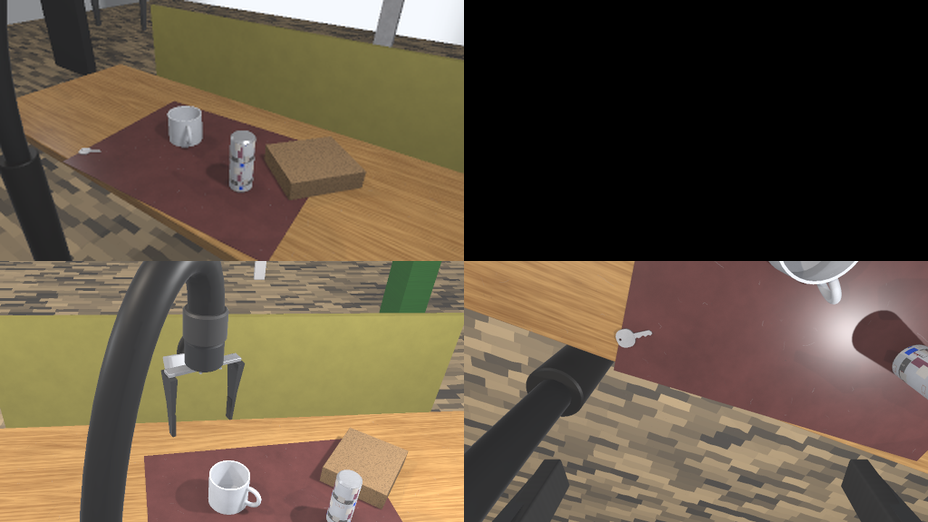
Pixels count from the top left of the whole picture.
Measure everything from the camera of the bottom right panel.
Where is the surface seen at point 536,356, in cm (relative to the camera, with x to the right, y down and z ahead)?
(-65.2, -14.4, 112.5)

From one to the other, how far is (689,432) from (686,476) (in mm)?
287

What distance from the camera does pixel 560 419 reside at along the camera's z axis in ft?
4.222

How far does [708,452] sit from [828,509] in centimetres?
79.1

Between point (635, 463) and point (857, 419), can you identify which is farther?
point (635, 463)

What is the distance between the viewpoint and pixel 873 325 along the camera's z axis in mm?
380

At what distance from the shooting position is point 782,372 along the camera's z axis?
1.379ft

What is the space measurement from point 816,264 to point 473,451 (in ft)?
1.429

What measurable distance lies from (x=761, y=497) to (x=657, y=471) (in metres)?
0.585

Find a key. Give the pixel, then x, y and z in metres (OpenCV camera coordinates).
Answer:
(629, 337), at (-0.096, -0.078, 0.398)

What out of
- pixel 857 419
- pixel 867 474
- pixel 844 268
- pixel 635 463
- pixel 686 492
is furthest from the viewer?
pixel 686 492

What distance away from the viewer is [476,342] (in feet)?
3.621

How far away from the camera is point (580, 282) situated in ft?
1.199

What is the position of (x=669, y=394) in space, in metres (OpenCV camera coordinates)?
(-0.115, 0.011, 1.194)

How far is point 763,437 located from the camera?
1.296 meters

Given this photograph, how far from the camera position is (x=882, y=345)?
39.3 cm

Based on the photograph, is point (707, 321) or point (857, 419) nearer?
point (707, 321)

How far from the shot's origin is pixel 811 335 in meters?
0.390
